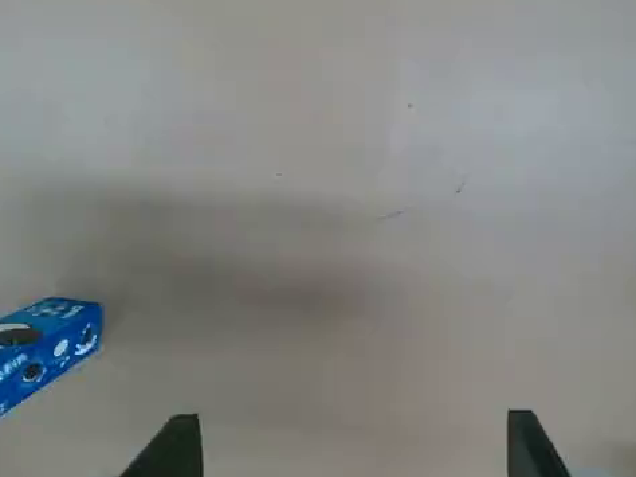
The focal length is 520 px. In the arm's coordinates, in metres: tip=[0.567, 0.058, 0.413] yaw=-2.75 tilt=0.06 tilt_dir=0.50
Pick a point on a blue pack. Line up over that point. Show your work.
Blue pack: pixel (15, 355)
Where the gripper would land: (404, 238)
Offset right in the picture ≈ -0.342 m
Offset up in the picture ≈ -0.088 m
Picture right, in the arm's axes = (cos(yaw), sin(yaw)) = (cos(-2.75), sin(-2.75)) = (-0.924, -0.382)
Picture up, in the arm's axes = (-sin(yaw), cos(yaw)) = (0.382, -0.924)
Move = offset right · picture right + offset up · picture up = -0.342 · (-0.924, -0.382) + (-0.088) · (0.382, -0.924) = (0.282, 0.212) m
Goal = tip + move = (0.567, 0.058) + (0.282, 0.212) = (0.849, 0.270) m
Length of the move = √(0.282² + 0.212²) = 0.353 m
Already lined up (within 0.02 m)? 0.353 ≥ 0.02, so no
